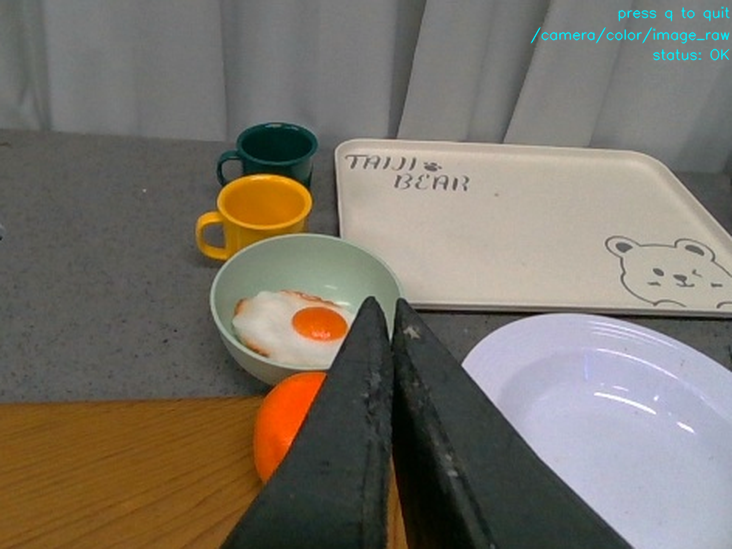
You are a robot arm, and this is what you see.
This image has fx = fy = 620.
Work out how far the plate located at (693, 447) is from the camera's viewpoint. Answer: about 15.8 inches
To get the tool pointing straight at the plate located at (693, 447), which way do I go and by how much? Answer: right by 9.2 inches, then down by 10.6 inches
